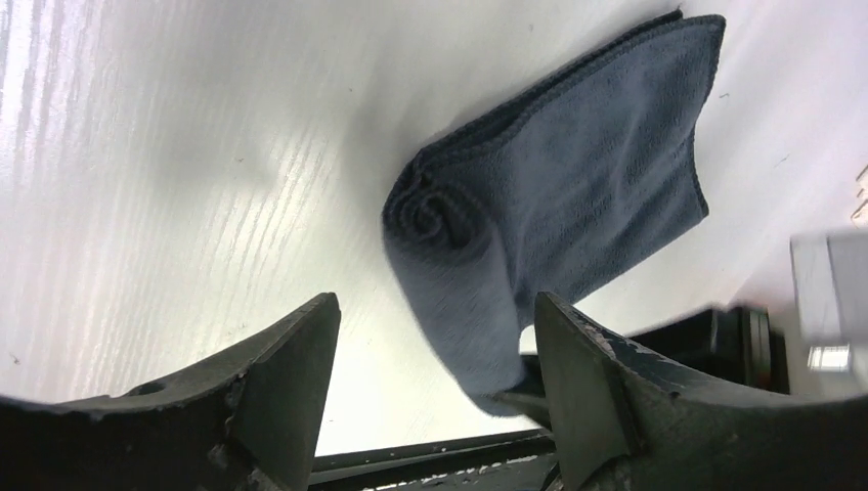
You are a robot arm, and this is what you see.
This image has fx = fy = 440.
1. Is the towel at pixel (550,194) rightward of where the gripper currently is? Answer yes or no.
Yes
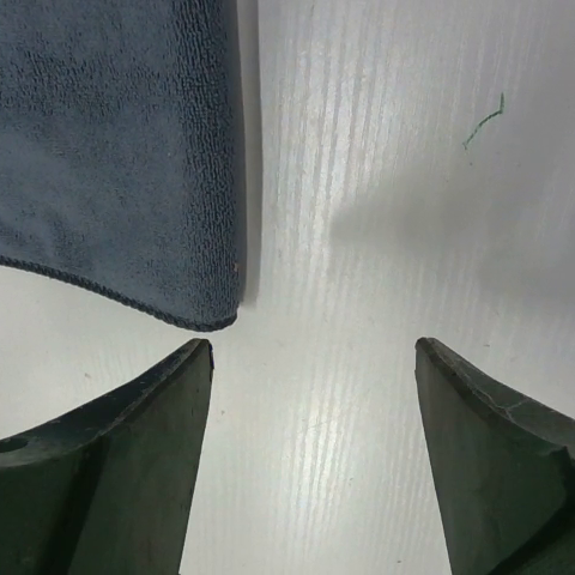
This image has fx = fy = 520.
2. Is the towel at pixel (29,120) rightward of where the gripper currently is? Answer yes or no.
No
